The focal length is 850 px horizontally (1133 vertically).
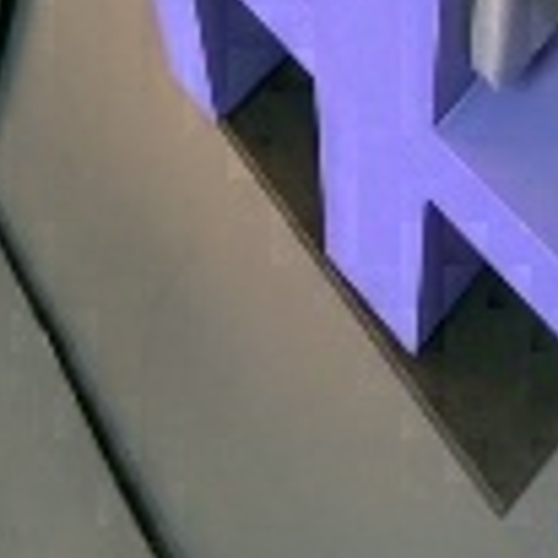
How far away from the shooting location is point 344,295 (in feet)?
0.71

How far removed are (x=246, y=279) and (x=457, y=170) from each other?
15.7cm

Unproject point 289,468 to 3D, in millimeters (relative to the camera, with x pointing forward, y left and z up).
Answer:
(290, -5, -46)

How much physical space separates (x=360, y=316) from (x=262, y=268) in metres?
0.08

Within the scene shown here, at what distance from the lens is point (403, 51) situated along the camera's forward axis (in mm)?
139

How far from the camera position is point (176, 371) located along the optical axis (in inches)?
12.90

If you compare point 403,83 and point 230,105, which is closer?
point 403,83

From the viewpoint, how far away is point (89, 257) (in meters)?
0.36

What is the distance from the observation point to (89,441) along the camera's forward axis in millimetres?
359

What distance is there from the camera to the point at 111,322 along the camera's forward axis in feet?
1.16

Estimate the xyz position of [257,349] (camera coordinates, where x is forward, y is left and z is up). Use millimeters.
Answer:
(294, 6, -17)

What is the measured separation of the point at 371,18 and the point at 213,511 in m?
0.21

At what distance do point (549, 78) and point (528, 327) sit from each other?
6.7 cm

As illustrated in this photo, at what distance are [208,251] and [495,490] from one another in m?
0.14

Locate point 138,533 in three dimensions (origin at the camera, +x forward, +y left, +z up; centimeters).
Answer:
(34.2, 5.2, -7.1)

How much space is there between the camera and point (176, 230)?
0.32 meters

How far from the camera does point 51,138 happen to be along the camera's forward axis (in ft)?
1.21

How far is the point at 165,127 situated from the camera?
0.32 metres

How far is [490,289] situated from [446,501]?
0.06 m
